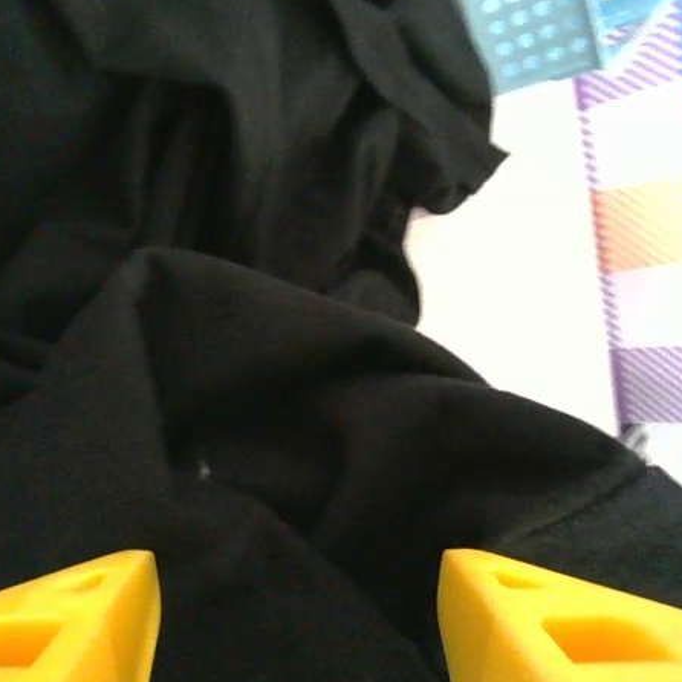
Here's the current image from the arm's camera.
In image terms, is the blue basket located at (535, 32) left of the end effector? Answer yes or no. No
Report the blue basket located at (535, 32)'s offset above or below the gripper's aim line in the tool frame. Up: 92 millimetres
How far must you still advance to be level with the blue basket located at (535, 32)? 381 millimetres
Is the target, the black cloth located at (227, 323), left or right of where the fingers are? Left
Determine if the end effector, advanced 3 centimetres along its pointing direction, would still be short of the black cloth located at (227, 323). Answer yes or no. Yes
